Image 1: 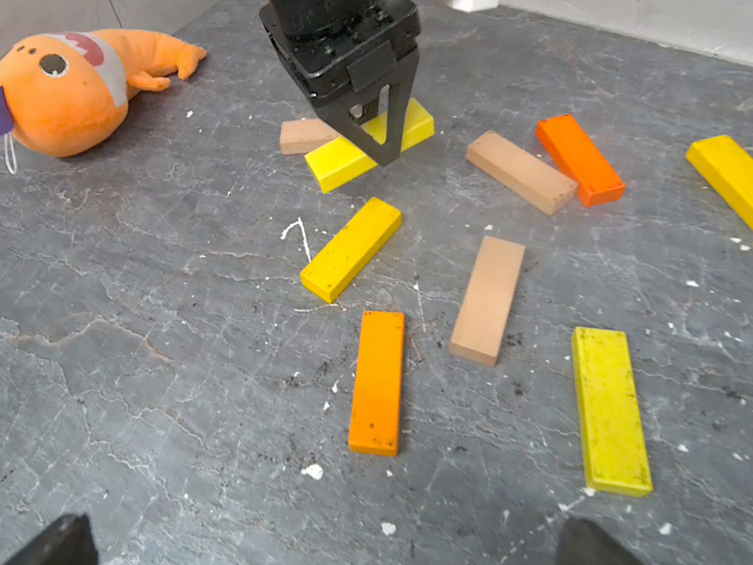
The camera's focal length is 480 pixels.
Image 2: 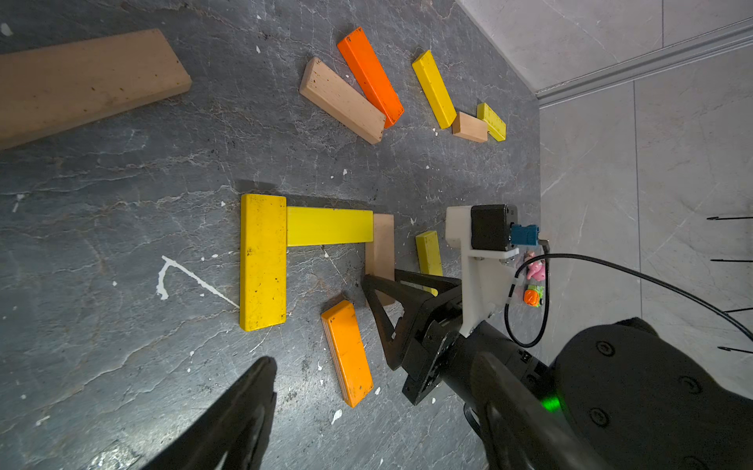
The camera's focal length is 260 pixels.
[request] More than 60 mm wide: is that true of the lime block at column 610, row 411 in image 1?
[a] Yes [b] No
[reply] b
